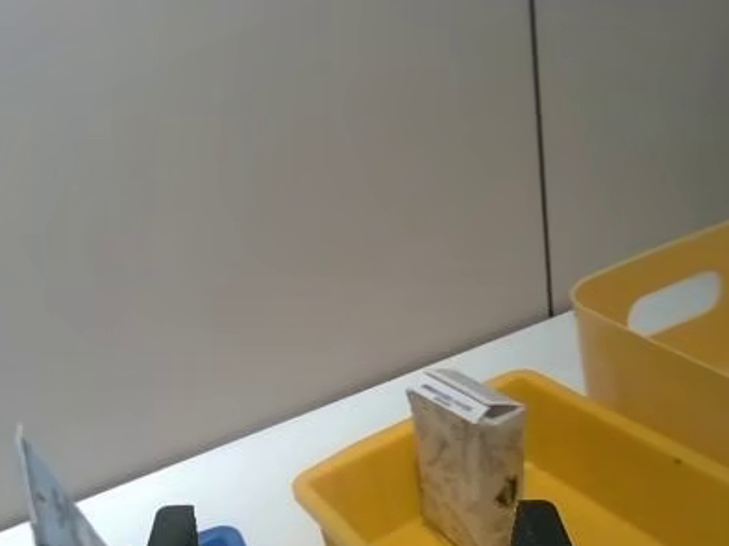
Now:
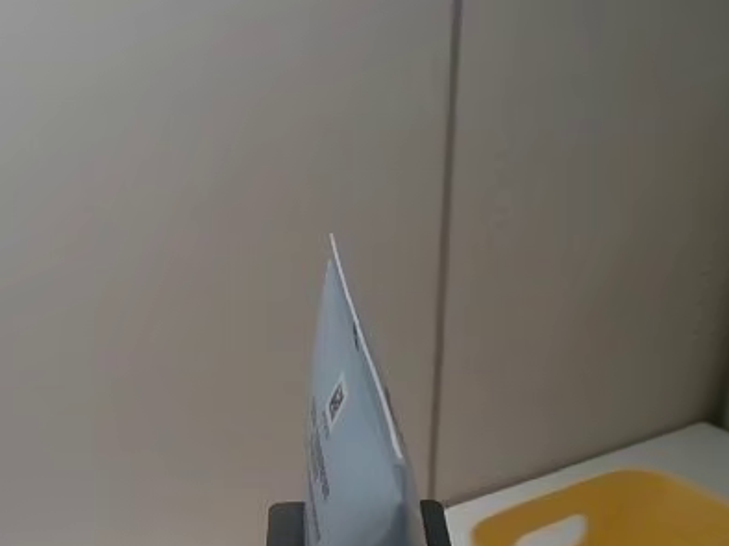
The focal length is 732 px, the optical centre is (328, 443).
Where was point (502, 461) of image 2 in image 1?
[632, 254]
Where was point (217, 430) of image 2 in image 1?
[303, 235]
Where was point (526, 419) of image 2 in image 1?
[656, 200]
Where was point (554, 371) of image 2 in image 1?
[686, 138]
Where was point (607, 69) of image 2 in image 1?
out of view
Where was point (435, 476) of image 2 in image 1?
[554, 276]
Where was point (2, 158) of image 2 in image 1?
out of view
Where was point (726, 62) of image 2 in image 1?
out of view
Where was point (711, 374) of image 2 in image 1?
out of view
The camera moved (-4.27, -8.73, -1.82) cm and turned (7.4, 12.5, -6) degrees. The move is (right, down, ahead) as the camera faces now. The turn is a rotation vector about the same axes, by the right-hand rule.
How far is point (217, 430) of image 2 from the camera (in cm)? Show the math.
Match in image 1: (303, 235)
Lens distortion: small
With the camera's turn undone = (303, 235) rotated by (-7.4, -12.5, 6) degrees = (160, 320)
Parallax in y = 320 - 430 = -110 px
Pixels from centre = 320 - 443 = -123 px
Depth = (focal length * move down - pixels from centre * move ahead) / parallax = (732 * (-8.73) - (-123) * (-1.82)) / (-110) = (-6390.36 - 223.86) / (-110) = -6614.22 / (-110) = 60.1 cm
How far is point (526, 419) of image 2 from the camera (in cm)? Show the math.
Match in image 1: (656, 200)
Lens distortion: small
With the camera's turn undone = (656, 200) rotated by (-7.4, -12.5, 6) degrees = (488, 338)
Parallax in y = 338 - 419 = -81 px
Pixels from centre = 338 - 443 = -105 px
Depth = (focal length * move down - pixels from centre * move ahead) / parallax = (732 * (-8.73) - (-105) * (-1.82)) / (-81) = (-6390.36 - 191.1) / (-81) = -6581.46 / (-81) = 81.3 cm
